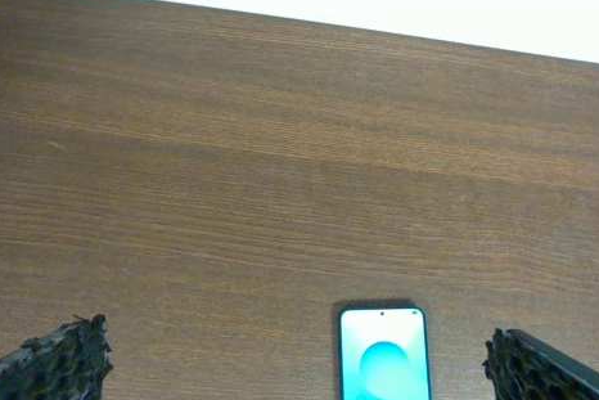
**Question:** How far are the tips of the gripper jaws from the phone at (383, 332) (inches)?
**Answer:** 11.0 inches

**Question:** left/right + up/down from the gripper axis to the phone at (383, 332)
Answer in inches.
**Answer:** 2.6 inches to the right, 7.3 inches down

